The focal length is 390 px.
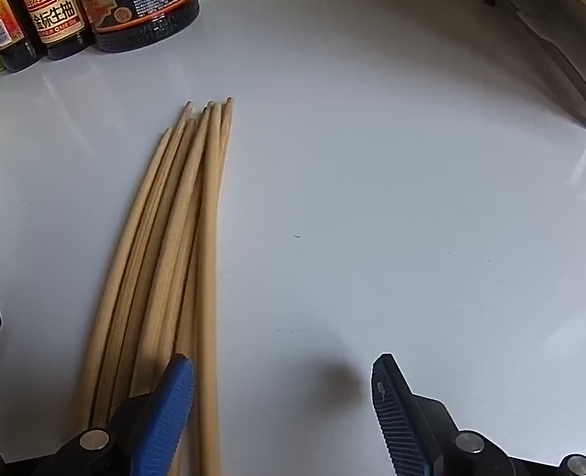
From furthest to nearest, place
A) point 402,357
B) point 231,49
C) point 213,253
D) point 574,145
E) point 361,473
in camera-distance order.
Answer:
point 231,49, point 574,145, point 213,253, point 402,357, point 361,473

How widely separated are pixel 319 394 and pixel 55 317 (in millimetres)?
119

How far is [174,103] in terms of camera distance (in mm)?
232

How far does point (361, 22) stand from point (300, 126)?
148mm

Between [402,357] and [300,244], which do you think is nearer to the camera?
[402,357]

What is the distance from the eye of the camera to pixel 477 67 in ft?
0.778

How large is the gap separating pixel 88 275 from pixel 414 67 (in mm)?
230

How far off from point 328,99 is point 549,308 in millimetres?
161

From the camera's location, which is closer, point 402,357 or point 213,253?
point 402,357

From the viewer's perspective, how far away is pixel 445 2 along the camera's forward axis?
1.020 feet

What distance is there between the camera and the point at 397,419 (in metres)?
0.090

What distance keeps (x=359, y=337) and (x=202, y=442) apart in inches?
2.61

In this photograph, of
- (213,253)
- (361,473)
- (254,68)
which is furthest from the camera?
(254,68)

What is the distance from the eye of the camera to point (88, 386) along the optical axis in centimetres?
12.6

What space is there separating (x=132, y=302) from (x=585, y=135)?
272 millimetres

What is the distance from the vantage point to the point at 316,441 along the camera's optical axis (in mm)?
116

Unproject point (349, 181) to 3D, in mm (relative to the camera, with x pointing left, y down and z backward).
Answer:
(-26, -26, -180)

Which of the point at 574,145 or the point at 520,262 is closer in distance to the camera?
the point at 520,262

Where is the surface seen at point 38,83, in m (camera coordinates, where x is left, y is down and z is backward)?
(0.239, -0.154, -0.296)

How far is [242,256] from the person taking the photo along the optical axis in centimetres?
16.0

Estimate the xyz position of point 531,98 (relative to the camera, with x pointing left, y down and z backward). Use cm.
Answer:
(-15.8, -9.6, -21.6)

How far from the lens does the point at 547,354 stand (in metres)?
0.124

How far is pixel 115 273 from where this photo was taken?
0.509 ft
